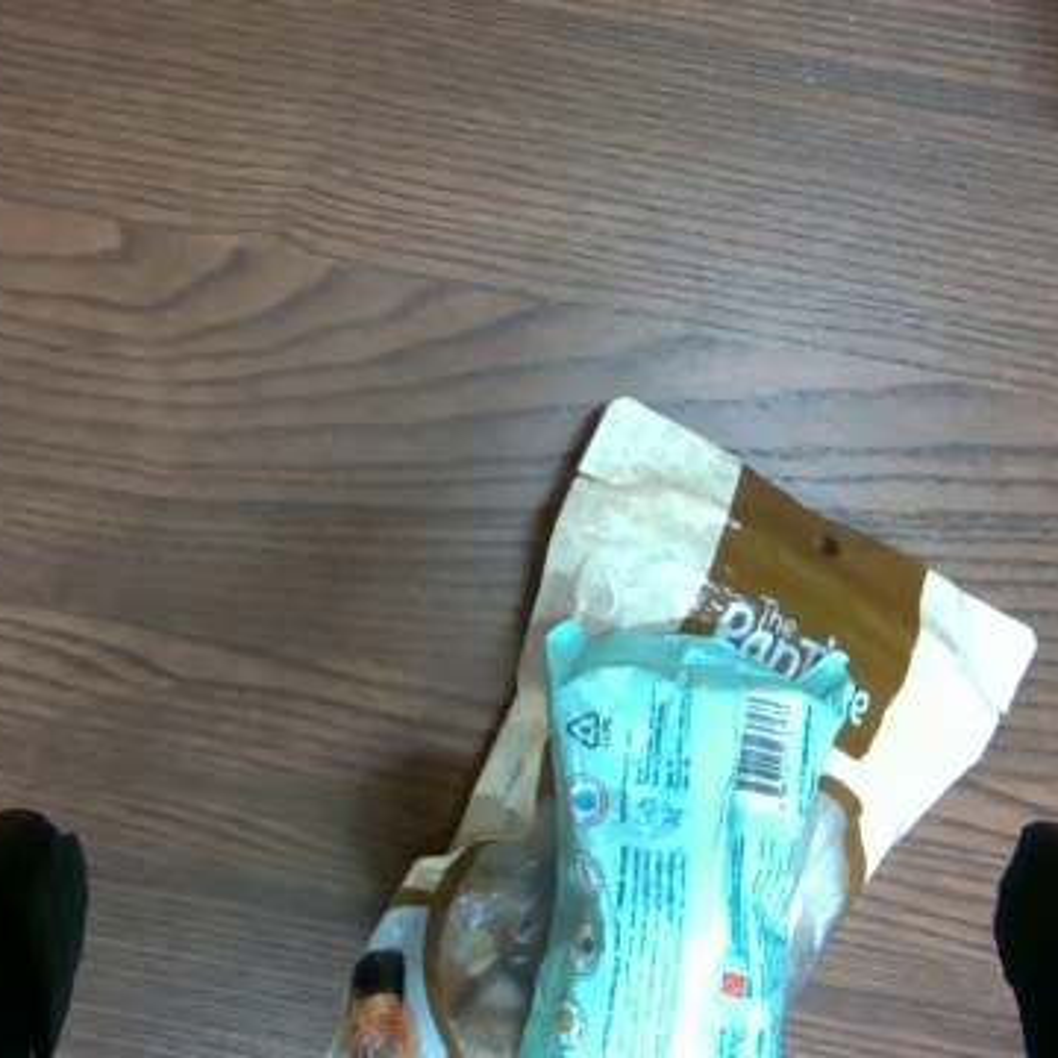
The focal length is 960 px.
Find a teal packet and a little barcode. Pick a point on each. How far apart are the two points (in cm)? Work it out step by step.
Teal packet: pixel (692, 736), depth ~ 24.3 cm
Little barcode: pixel (771, 709), depth ~ 24.5 cm
Gap across the image ~ 2.2 cm
Depth gap = 24.5 - 24.3 = 0.2 cm
Straight-line distance = sqrt(gap across the image**2 + depth gap**2) = sqrt(2.2**2 + 0.2**2) = 2.2 cm
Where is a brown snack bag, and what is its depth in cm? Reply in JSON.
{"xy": [686, 553], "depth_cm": 26.2}
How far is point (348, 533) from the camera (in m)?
0.297
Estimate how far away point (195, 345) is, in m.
0.296
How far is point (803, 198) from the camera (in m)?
0.297
